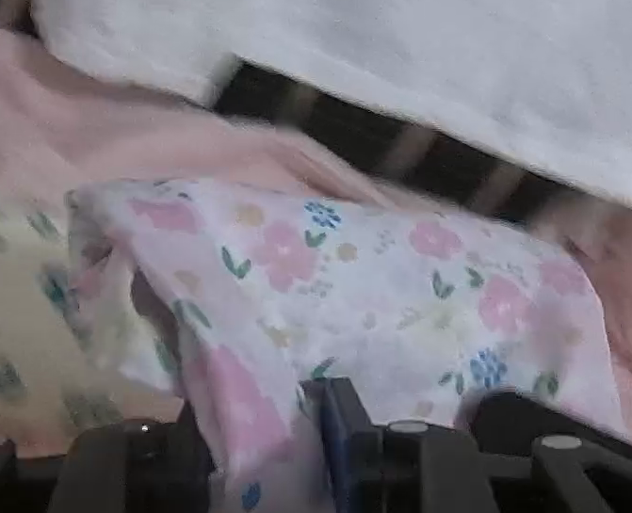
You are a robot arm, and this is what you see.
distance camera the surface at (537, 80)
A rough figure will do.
23 inches
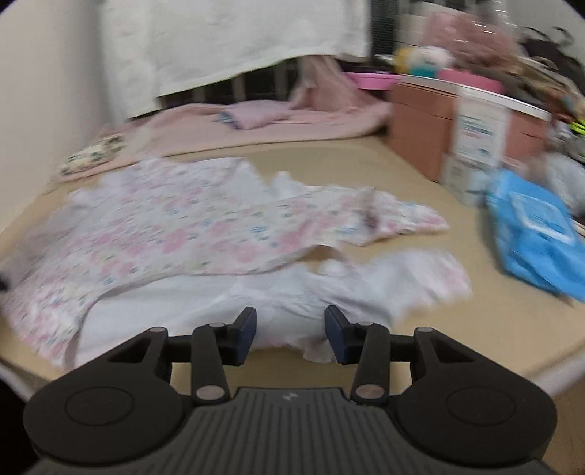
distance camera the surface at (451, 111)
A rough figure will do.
11 inches
